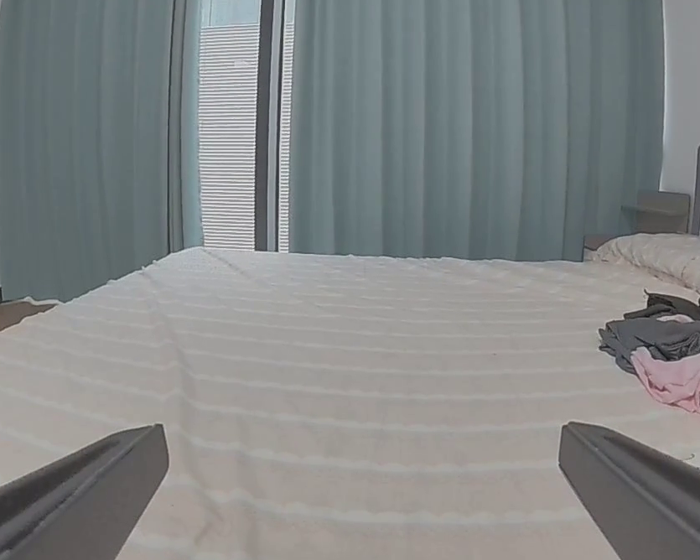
Checking: how far is the spot at (380, 544) from my camera right now?
a: 0.04 m b: 0.09 m c: 0.35 m d: 0.17 m
Answer: c
At what distance from the camera does the spot at (49, 182) appear?
a: 3.58 m b: 1.87 m c: 6.84 m
Answer: b
How far is the spot at (219, 140) from the spot at (223, 415)?
a: 1.61 m b: 3.20 m c: 6.38 m d: 0.81 m
Answer: a
depth from camera for the spot at (695, 54)
a: 1.88 m b: 1.31 m
Answer: b
Is the spot at (214, 70) in excess of 2.8 m from the lens?
a: No b: Yes
Answer: a
How far away from the viewer does the spot at (422, 244) sit?
a: 0.70 m b: 1.12 m c: 0.44 m d: 1.80 m
Answer: d
How far away does the spot at (223, 415) sit from the point where this was shot?
a: 1.69 m b: 0.54 m c: 3.00 m d: 0.95 m
Answer: b
What depth would a depth sensor at the camera report for the spot at (219, 140)?
a: 0.97 m b: 6.82 m c: 1.86 m d: 3.56 m
Answer: c
